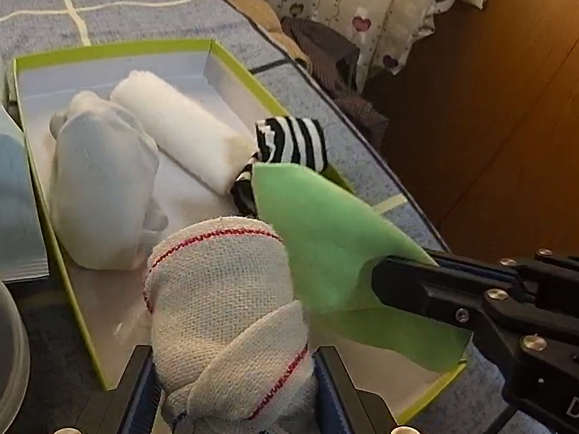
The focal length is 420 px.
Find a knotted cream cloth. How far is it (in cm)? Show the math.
Position in the image: (227, 330)
Endpoints: (156, 370), (307, 346)
Apparent span = sqrt((307 - 156)^2 + (370 - 346)^2) = 153 px
True span: about 4.0 cm
Depth = focal length * true span / apparent span = 420 * 4.0 / 153 = 11.0 cm
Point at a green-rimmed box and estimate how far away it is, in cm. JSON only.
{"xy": [106, 299], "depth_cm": 17.9}
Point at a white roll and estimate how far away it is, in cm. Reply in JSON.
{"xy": [193, 136], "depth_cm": 23.3}
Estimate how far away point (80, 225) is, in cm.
16.8
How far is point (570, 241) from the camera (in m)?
0.674
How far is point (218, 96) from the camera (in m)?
0.302
